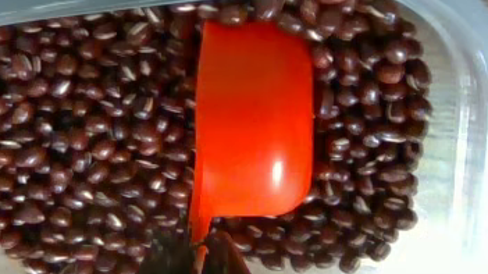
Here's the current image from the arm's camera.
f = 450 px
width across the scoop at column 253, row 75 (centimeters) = 2.9
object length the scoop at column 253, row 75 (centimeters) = 4.7
